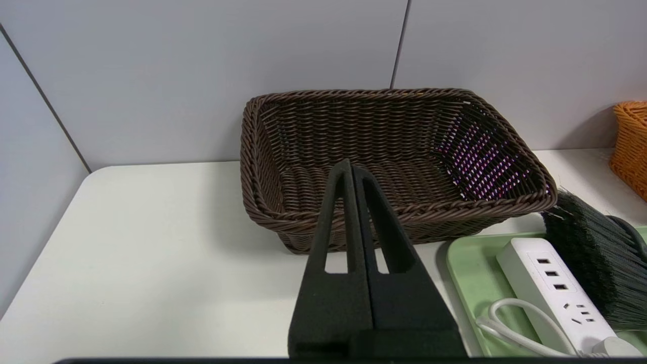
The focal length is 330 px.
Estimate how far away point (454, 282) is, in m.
0.33
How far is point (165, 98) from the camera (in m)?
0.39
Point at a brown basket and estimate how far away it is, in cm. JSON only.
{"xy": [394, 137], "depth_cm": 44.3}
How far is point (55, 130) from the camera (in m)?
0.38
